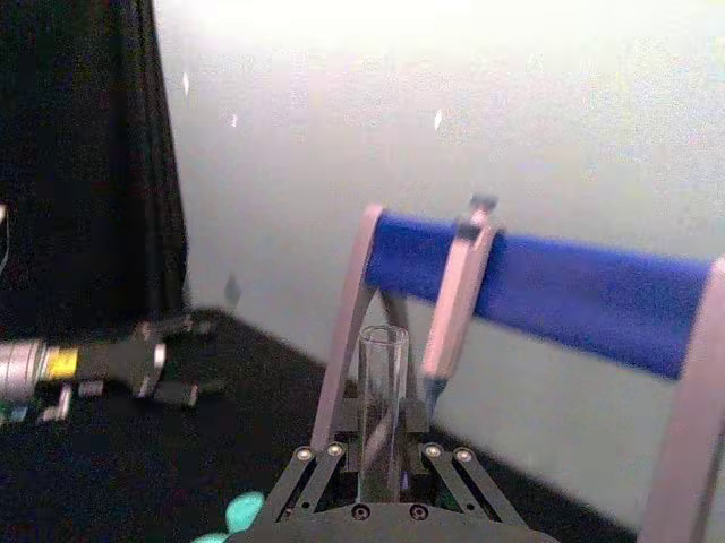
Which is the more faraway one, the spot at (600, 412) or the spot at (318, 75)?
the spot at (318, 75)
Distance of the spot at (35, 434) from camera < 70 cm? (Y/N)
Y
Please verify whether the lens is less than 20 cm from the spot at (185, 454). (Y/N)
N
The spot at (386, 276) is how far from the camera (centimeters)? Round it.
41 cm
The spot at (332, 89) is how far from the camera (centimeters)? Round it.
59 cm
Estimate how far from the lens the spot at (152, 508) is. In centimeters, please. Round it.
41 cm
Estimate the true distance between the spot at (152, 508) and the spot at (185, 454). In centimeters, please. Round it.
8 cm
